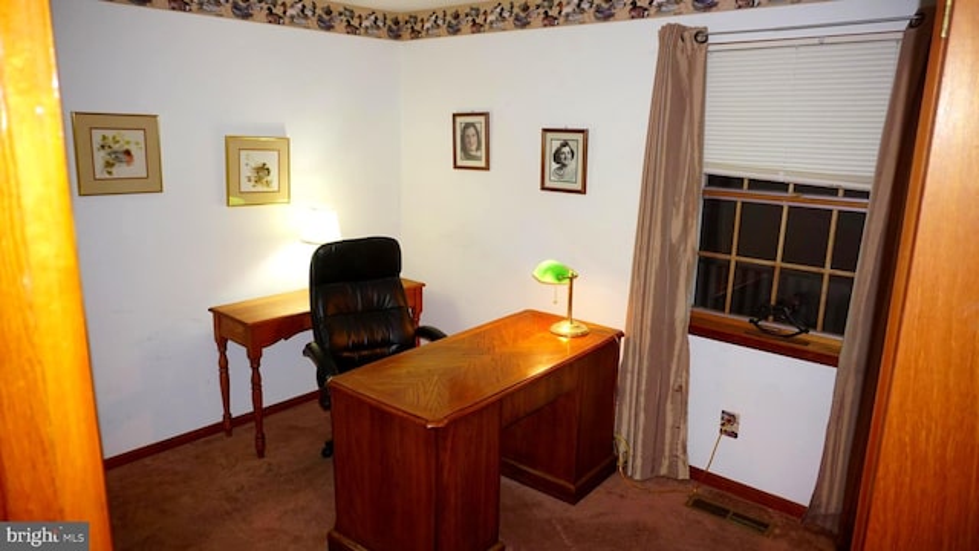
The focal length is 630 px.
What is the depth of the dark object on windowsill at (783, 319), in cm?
317.2
